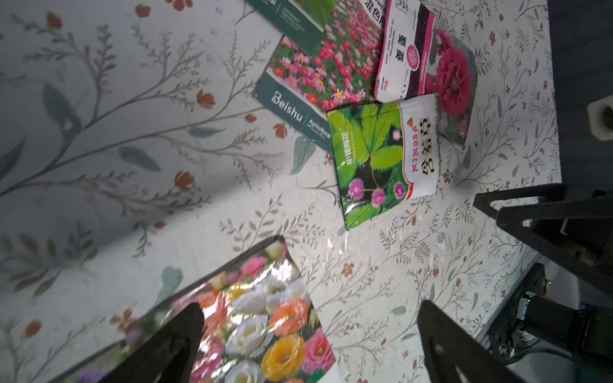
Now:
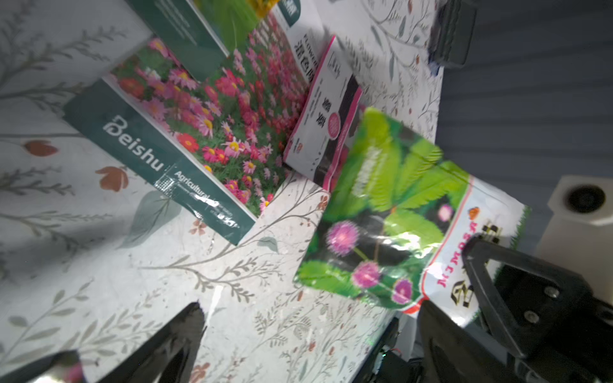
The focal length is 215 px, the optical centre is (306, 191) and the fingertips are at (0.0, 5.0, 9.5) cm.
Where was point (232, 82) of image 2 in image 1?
[329, 49]
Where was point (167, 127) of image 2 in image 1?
[299, 91]
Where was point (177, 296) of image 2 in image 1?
[325, 209]
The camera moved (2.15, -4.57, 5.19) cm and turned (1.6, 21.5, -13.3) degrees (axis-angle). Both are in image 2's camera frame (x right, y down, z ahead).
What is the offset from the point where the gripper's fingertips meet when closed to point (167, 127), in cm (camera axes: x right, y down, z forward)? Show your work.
Match in image 1: (299, 91)
Lens distortion: small
With the camera's turn undone = (299, 91) rotated by (-1.6, -21.5, 13.3) degrees = (240, 83)
Parallax in x = 240 - 167 = 73 px
Pixels from centre = 240 - 306 = -66 px
Depth = (focal length * move right - pixels from centre * move ahead) / parallax = (215 * 2.15 - (-66) * 5.19) / 73 = (462.25 - (-342.54)) / 73 = 804.79 / 73 = 11.0 cm
Right of the camera: about -7.1 cm
Down from the camera: about -3.1 cm
From the fingertips = (right, down, depth) - fingertips = (-7.1, -3.1, 11.0) - (0.0, 5.0, 9.5) = (-7.1, -8.1, 1.5) cm
Would closing now pinch that exact spot? no
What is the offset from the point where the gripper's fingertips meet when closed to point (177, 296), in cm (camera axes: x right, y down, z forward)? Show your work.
Match in image 1: (325, 209)
Lens distortion: small
With the camera's turn undone = (325, 209) rotated by (-1.6, -21.5, 13.3) degrees = (237, 210)
Parallax in y = 210 - 296 = -86 px
Pixels from centre = 210 - 191 = 19 px
Depth = (focal length * move down - pixels from centre * move ahead) / parallax = (215 * (-4.57) - 19 * 5.19) / (-86) = (-982.55 - 98.61) / (-86) = -1081.16 / (-86) = 12.6 cm
Right of the camera: about -7.5 cm
Down from the camera: about 5.8 cm
From the fingertips = (right, down, depth) - fingertips = (-7.5, 5.8, 12.6) - (0.0, 5.0, 9.5) = (-7.5, 0.8, 3.1) cm
Would closing now pinch that exact spot? no
